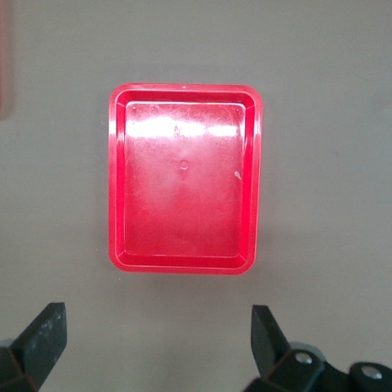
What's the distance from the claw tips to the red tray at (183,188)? The distance from the fingertips to the red tray at (183,188) is 42.6 cm.
